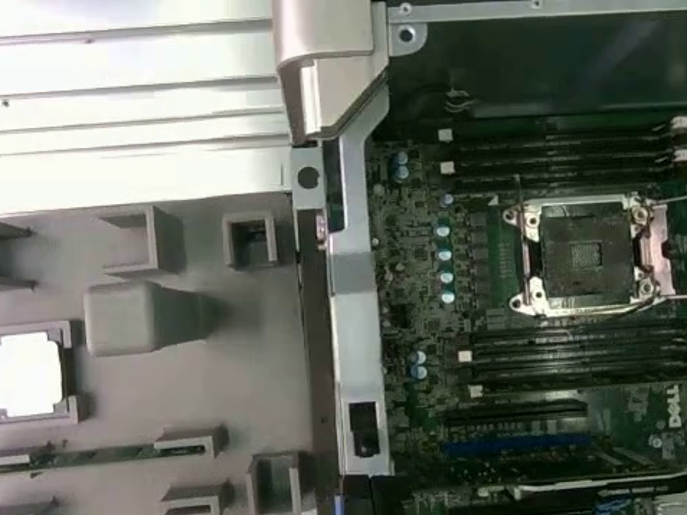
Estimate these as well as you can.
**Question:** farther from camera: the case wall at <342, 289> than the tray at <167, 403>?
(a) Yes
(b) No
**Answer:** b

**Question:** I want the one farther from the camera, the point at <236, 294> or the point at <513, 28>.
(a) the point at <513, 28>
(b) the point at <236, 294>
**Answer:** b

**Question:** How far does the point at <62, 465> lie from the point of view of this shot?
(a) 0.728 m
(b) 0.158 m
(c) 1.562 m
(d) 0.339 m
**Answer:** d

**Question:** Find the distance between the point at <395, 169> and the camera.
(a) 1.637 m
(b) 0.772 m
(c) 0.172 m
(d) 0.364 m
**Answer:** d

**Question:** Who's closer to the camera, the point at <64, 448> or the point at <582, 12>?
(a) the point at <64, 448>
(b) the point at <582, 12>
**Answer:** b

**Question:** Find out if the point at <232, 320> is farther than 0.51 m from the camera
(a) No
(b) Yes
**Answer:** a

